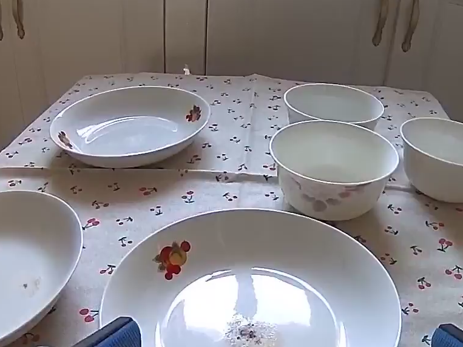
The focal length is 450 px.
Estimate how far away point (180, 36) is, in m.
0.85
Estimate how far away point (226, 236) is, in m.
0.33
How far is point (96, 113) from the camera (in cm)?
50.3
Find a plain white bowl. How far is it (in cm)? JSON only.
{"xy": [318, 95], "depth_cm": 51.2}
